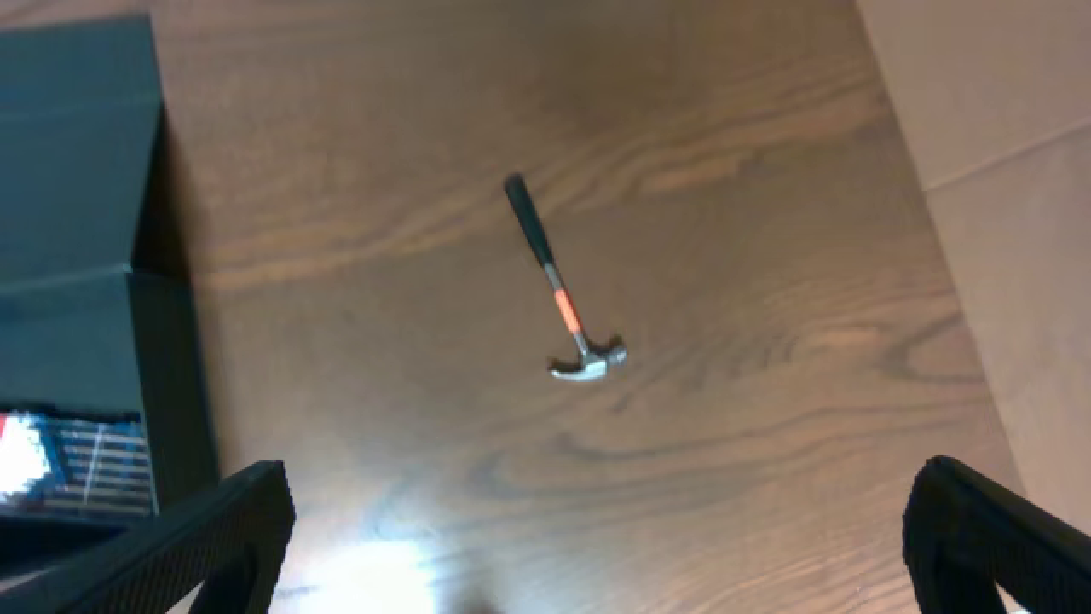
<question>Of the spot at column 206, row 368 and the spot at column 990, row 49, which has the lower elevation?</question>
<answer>It's the spot at column 206, row 368.</answer>
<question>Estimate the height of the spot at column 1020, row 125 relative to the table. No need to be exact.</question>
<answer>It's 10cm up.</answer>
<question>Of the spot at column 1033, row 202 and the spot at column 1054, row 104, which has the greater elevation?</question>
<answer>The spot at column 1054, row 104 is higher.</answer>
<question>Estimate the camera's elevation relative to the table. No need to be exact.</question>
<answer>The camera is at 47cm.</answer>
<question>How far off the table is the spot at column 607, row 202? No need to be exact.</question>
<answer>It's 0cm up.</answer>
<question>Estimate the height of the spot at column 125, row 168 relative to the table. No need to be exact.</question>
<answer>Its height is 3cm.</answer>
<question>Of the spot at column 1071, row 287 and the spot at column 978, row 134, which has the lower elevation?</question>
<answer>It's the spot at column 978, row 134.</answer>
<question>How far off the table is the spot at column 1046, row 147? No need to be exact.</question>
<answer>Its height is 11cm.</answer>
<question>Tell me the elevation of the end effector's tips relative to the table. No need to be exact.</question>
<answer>I'd estimate 37cm.</answer>
